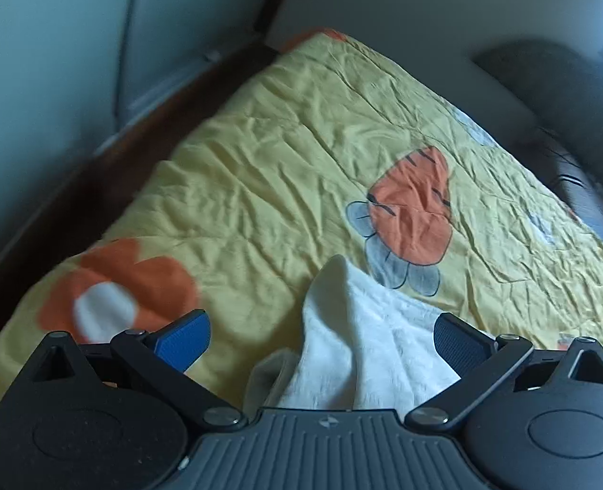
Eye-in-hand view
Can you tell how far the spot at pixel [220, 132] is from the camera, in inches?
The spot at pixel [220, 132] sits about 10.6 inches away.
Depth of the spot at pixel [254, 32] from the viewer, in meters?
Roughly 1.237 meters from the viewpoint.
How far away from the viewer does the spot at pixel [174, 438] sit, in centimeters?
I'd estimate 5.5 centimeters.
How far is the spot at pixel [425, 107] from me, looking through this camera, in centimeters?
I'd say 48.2 centimeters.
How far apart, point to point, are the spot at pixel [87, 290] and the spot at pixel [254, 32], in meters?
~1.384 meters
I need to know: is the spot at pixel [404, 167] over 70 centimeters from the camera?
no
